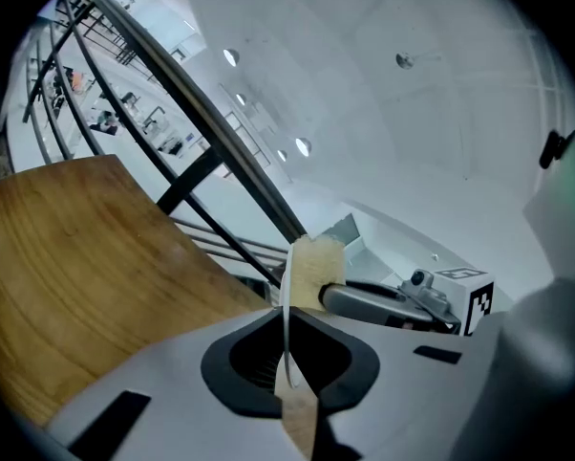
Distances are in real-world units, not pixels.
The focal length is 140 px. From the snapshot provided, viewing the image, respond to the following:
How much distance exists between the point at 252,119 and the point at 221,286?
6920mm

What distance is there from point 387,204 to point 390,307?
2.55 m

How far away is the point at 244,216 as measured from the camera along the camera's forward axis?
2.08m

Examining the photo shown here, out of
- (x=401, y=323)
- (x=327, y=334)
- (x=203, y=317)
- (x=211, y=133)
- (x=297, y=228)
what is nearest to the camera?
(x=327, y=334)

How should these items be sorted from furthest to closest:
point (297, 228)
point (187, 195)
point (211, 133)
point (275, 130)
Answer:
point (275, 130) → point (297, 228) → point (187, 195) → point (211, 133)

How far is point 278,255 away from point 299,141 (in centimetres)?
293.2

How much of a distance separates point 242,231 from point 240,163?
1830 mm

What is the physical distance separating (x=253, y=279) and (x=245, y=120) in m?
6.70

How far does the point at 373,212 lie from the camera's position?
2.28 m

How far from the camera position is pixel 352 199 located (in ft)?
9.04

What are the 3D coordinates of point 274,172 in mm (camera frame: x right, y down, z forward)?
(-599, -2722, 6540)

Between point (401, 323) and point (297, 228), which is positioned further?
point (297, 228)

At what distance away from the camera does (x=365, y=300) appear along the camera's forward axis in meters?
0.10

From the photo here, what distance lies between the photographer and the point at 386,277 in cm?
303.6

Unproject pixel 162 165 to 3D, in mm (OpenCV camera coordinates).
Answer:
(-391, -208, 351)

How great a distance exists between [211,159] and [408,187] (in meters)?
2.81

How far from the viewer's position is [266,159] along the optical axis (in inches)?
248.14

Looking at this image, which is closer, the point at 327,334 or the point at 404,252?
the point at 327,334

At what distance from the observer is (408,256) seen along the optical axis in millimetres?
2951

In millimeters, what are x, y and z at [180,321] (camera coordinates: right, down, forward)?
(-207, 175, 210)

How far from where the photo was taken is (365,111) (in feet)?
7.47

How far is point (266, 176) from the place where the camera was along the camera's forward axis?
437mm

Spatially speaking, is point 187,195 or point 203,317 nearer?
point 203,317
